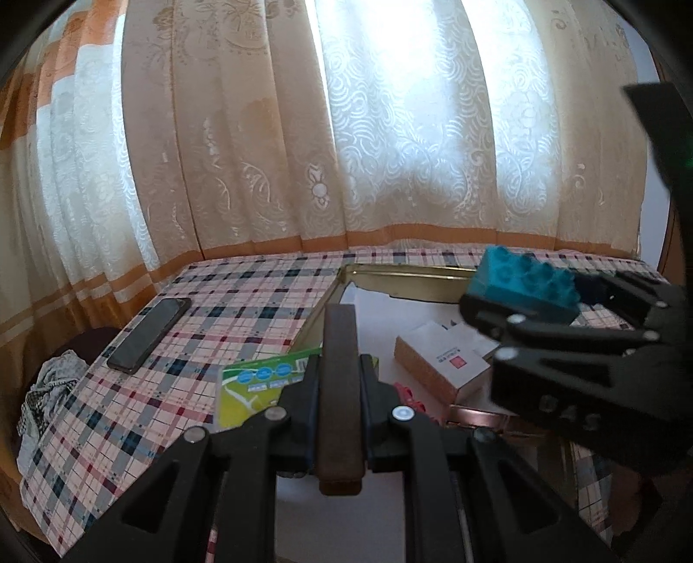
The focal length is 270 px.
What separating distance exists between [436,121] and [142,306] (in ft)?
2.527

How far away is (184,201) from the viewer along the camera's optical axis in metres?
0.444

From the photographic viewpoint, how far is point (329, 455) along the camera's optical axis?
0.246 ft

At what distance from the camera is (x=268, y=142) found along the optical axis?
37.6 centimetres

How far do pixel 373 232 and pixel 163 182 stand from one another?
427 mm

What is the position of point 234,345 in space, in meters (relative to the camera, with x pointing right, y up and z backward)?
(-0.118, -0.056, -0.280)

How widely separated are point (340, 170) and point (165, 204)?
1.173 ft

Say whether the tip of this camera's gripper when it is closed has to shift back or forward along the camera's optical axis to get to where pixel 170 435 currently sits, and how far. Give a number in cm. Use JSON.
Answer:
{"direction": "forward", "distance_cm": 4.7}

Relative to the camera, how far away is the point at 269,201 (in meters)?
0.444

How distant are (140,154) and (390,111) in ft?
1.566

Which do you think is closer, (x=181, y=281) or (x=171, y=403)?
(x=171, y=403)

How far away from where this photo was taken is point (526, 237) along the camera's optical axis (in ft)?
1.334

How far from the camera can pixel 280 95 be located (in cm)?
31.9

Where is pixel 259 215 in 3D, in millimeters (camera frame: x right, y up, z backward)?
(-146, 151, -460)

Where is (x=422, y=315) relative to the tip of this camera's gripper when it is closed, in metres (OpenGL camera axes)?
(0.094, 0.013, -0.152)

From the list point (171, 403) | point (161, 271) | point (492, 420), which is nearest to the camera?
point (492, 420)

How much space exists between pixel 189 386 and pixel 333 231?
0.340 metres

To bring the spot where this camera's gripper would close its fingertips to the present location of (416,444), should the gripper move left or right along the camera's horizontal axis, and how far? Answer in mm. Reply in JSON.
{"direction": "right", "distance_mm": 21}

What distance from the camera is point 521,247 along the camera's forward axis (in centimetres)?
41.6

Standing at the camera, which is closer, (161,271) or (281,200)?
(281,200)

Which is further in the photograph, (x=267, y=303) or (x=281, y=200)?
(x=281, y=200)

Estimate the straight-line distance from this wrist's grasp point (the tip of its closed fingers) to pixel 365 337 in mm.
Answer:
133

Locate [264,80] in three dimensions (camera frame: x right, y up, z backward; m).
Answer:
(-0.118, 0.345, -0.306)

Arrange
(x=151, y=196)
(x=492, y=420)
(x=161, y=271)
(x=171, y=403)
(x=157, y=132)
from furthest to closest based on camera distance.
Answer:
(x=161, y=271) > (x=151, y=196) > (x=157, y=132) > (x=171, y=403) > (x=492, y=420)

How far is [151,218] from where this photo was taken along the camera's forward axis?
435 mm

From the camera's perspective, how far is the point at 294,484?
0.140 m

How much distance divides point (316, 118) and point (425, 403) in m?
0.399
